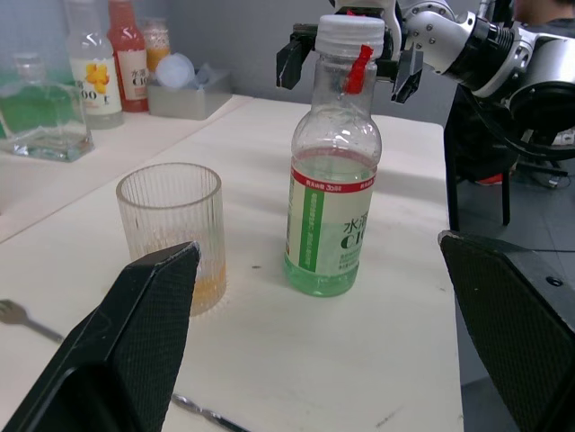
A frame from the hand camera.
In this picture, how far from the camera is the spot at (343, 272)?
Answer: 274 millimetres
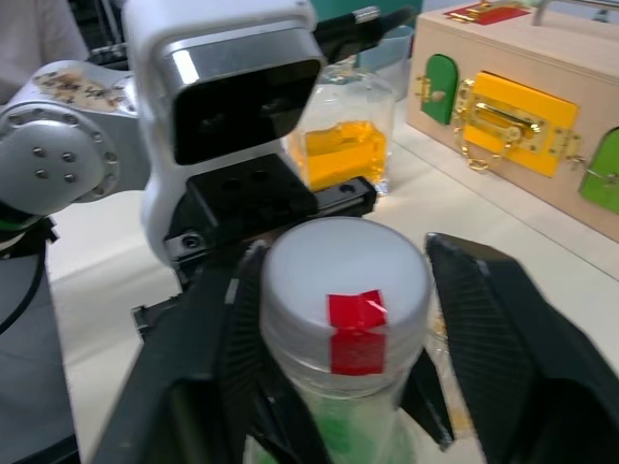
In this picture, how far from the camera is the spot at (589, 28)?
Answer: 396 millimetres
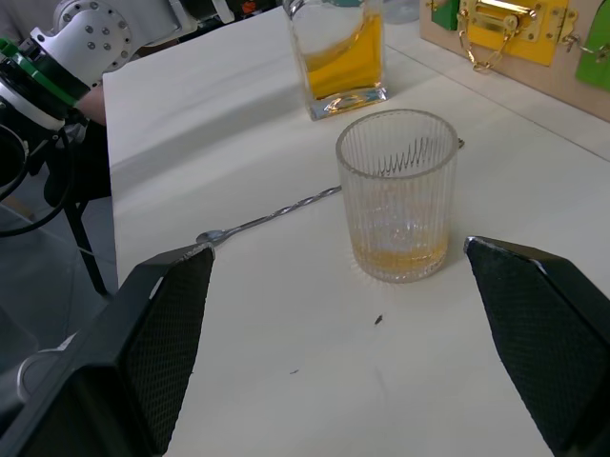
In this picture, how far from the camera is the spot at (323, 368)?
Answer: 221 millimetres
